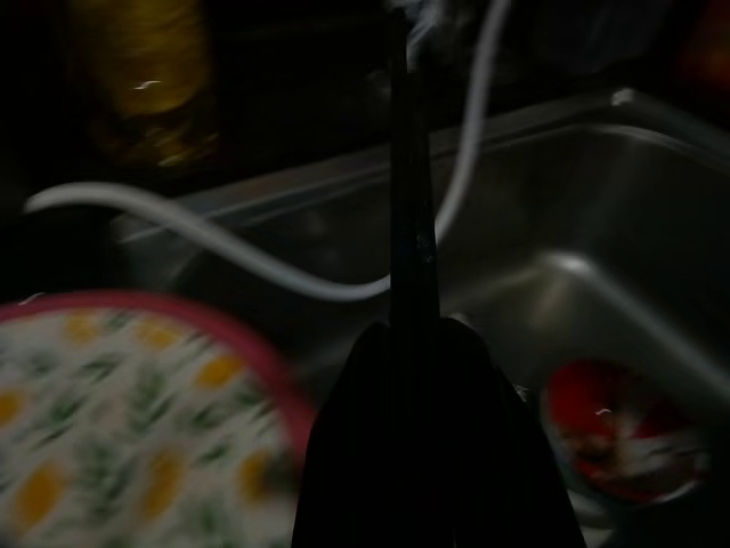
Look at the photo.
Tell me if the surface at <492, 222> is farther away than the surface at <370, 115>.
yes

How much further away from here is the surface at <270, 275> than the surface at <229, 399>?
about 14.3 centimetres

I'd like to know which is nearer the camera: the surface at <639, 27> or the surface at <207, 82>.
the surface at <207, 82>

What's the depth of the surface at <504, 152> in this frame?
about 41.1 centimetres

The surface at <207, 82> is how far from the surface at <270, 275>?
about 13.0 centimetres

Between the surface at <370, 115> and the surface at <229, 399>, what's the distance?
about 26.0 centimetres

